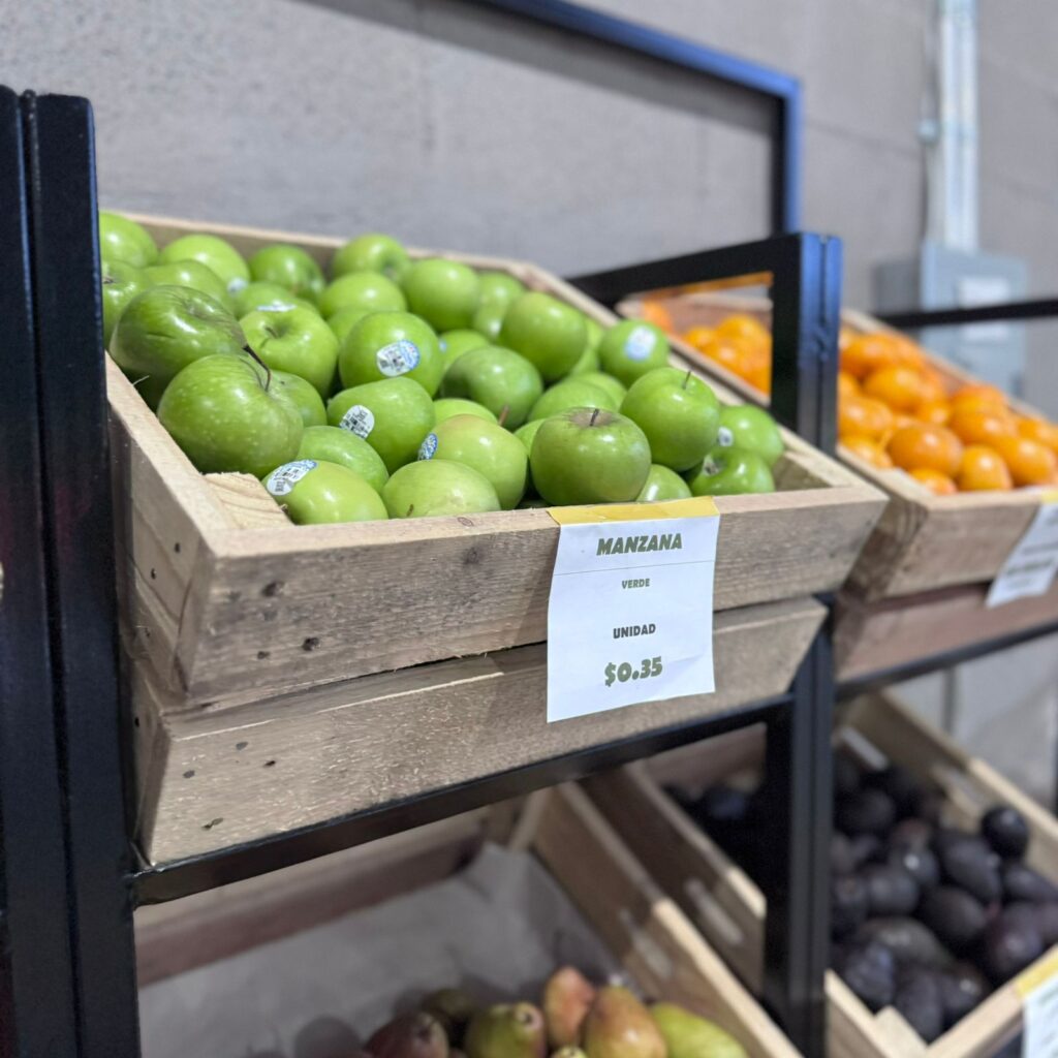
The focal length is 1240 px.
**camera to the weathered wood plank at <408, 733> distance pls**
791 mm.

**camera to the yellow tape on sign at <635, 511> distance pls**
813 mm.

**camera to pixel <898, 661> distance pls**
1201 mm.

**camera to the pile of green apple distance pls**
941 mm.

**camera to the wooden crate at <394, 628> distance pls**
743 mm.

**camera to pixel <191, 341> distance pls**
826 mm.

**what depth is the price tag on crate at <631, 605> at**
831 mm.

